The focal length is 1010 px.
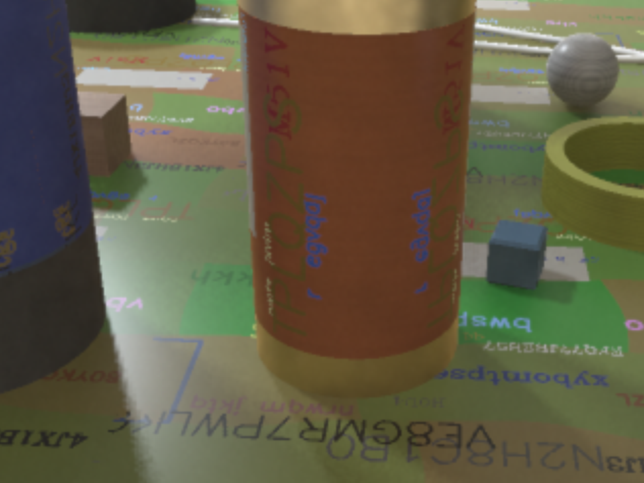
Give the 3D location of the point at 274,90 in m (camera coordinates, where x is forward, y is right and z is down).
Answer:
(0.281, -0.013, -0.042)

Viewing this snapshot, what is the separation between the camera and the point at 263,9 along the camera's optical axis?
0.27m

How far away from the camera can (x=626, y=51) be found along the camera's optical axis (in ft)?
2.04

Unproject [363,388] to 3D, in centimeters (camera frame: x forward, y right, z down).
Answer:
(31.7, 1.3, 4.6)

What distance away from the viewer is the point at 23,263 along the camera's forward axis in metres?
0.31

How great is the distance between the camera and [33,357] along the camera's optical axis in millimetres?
329

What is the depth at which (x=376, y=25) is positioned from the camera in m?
0.26

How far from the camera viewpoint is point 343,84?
0.27 meters

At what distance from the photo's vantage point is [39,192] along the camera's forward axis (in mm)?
310

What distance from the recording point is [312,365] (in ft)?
1.04

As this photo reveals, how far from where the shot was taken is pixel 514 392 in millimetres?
319
